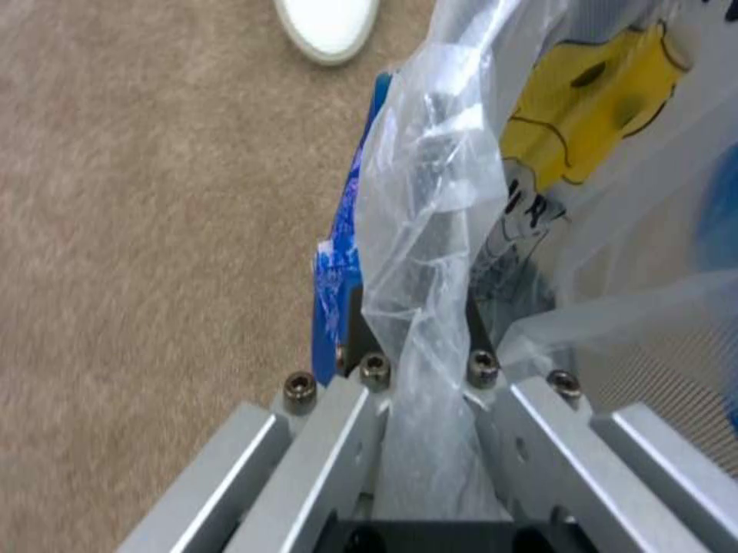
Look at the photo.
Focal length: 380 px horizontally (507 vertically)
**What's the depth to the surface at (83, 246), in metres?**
The camera is 0.35 metres from the surface at (83, 246).

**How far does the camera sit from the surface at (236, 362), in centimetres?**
I'd estimate 34 centimetres.

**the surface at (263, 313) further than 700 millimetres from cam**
no

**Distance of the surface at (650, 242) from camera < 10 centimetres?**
no

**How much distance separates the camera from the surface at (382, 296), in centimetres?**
The surface at (382, 296) sits about 11 centimetres away.

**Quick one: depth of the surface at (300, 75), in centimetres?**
41 centimetres from the camera.

